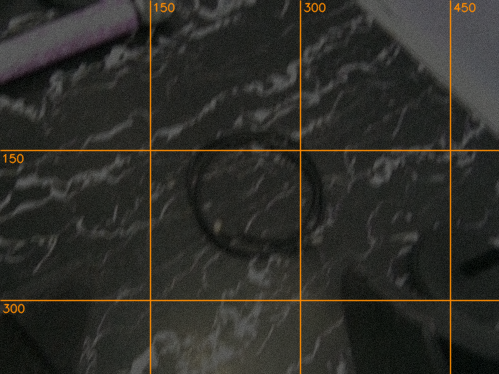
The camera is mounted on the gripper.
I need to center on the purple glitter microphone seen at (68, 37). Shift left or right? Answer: Left.
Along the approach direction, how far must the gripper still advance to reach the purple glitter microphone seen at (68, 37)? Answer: Still 15.4 inches.
